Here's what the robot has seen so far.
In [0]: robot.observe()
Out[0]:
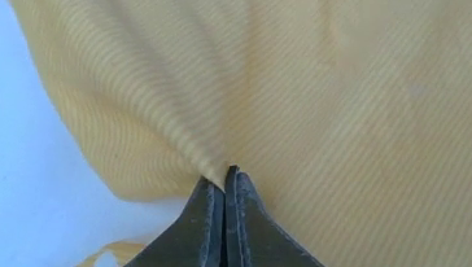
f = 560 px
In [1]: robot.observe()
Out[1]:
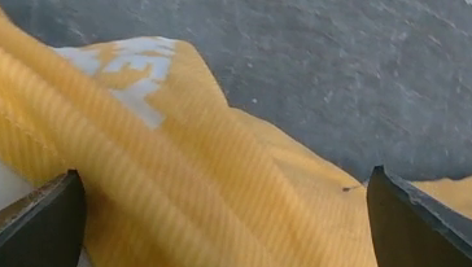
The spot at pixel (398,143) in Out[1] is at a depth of 467 mm.
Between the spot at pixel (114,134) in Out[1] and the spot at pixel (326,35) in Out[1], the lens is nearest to the spot at pixel (114,134) in Out[1].
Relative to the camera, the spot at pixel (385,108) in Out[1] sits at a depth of 463 mm.
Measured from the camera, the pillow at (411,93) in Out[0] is 208 mm away.
